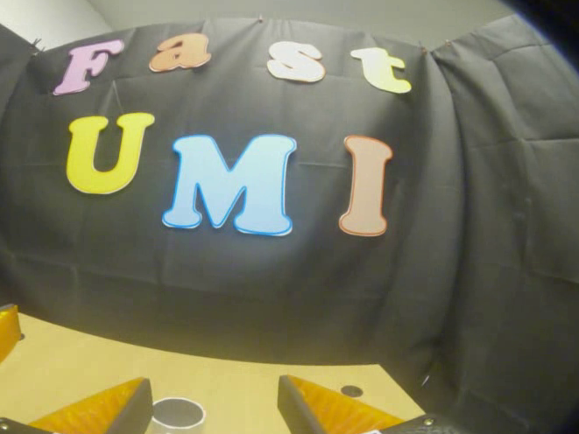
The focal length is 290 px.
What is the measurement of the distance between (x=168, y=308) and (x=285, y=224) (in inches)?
15.78

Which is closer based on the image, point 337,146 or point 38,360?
point 38,360

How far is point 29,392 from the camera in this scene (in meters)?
0.227

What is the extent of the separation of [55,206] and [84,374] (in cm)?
60.2

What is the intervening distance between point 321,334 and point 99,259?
2.211 feet

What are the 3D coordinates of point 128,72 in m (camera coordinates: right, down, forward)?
(-0.510, -0.611, 0.748)

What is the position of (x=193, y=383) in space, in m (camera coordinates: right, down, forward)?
(-0.176, 0.382, 0.447)

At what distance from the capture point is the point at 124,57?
0.755 metres

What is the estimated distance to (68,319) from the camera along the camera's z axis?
60.8 cm

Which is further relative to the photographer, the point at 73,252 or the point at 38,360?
the point at 73,252

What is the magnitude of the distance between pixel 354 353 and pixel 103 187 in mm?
918

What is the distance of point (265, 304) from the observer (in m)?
0.689

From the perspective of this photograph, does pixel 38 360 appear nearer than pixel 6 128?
Yes

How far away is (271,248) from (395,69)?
34.59 inches

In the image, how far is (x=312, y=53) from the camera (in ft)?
2.744

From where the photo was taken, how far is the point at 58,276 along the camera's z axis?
24.53 inches

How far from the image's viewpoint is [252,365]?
57.9 cm

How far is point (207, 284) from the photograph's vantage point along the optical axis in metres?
0.677

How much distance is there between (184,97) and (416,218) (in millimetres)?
793

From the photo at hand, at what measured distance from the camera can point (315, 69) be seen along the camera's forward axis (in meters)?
0.824

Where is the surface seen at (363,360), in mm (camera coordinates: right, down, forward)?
(246, 459, 707)
